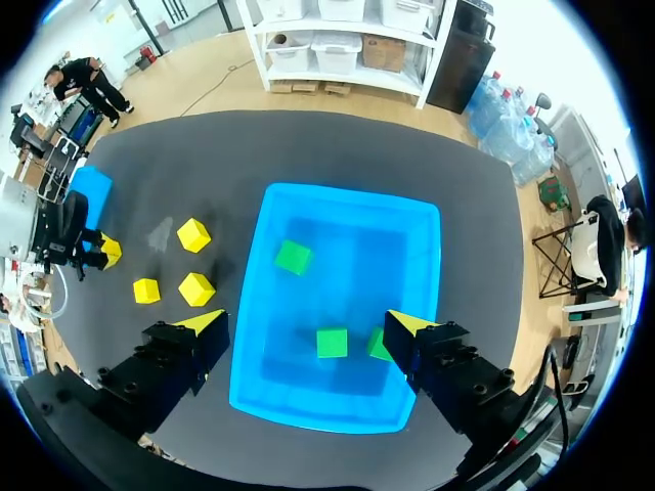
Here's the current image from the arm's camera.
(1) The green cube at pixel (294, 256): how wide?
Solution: Around 0.033 m, I'd say.
